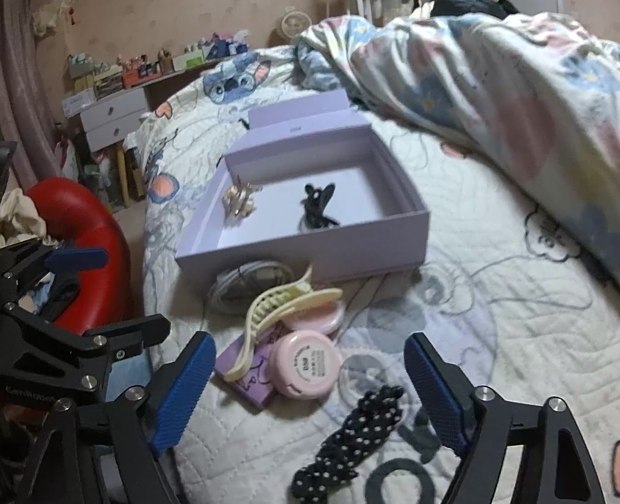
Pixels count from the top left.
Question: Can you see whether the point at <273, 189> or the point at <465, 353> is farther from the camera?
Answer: the point at <273, 189>

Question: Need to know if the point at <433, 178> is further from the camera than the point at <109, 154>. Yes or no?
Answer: no

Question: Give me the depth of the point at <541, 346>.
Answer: 6.8 inches

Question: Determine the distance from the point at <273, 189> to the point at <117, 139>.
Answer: 55.3 inches

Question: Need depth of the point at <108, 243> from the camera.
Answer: 27.1 inches

